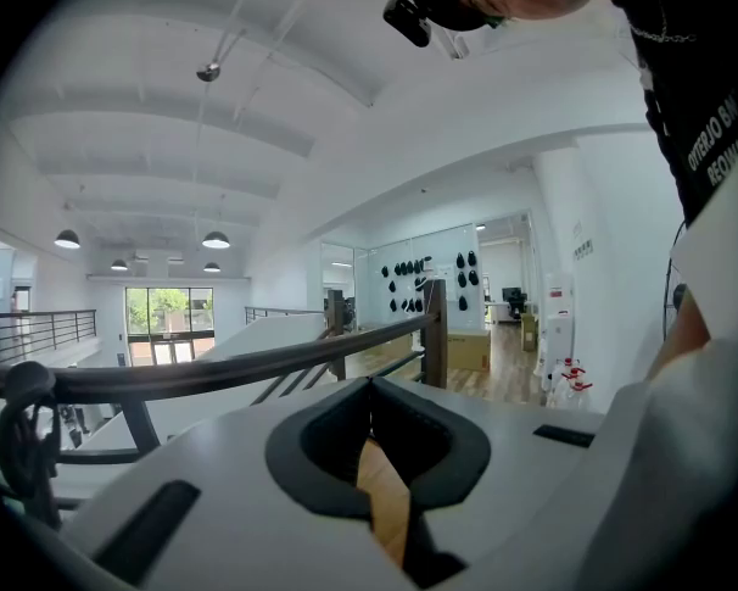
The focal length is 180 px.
**Question:** Check whether the distance from the camera to the point at (319, 198) is below 5 m. Reply YES or NO.
**Answer:** YES

**Question:** I'd like the distance from the camera to the point at (423, 252).
**Answer:** approx. 3.5 m

**Question:** What's the depth of the point at (379, 145) in this frame?
**Answer:** approx. 1.6 m

**Question:** Can you tell how far the point at (417, 171) is from the camera?
**Answer:** approx. 1.4 m

**Question:** Range to the point at (468, 258)?
**Answer:** approx. 2.9 m

